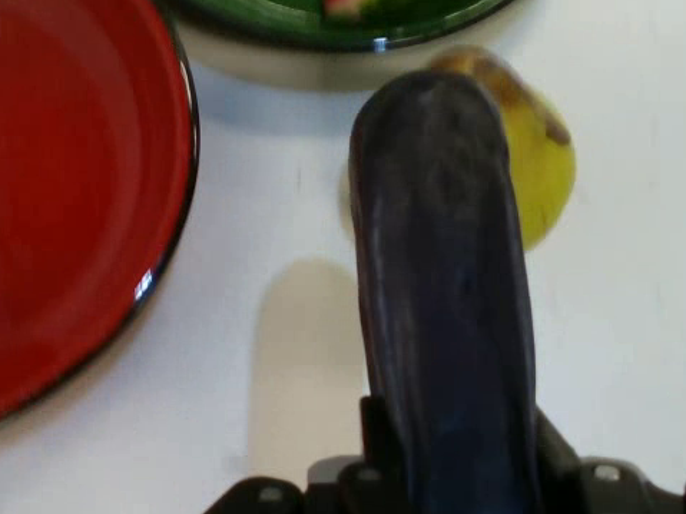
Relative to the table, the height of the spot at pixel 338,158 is 0 millimeters.
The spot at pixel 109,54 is 16 millimeters above the table.
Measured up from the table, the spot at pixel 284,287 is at 0 millimeters.
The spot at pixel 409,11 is 17 millimeters above the table.
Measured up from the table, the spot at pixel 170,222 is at 35 millimeters.
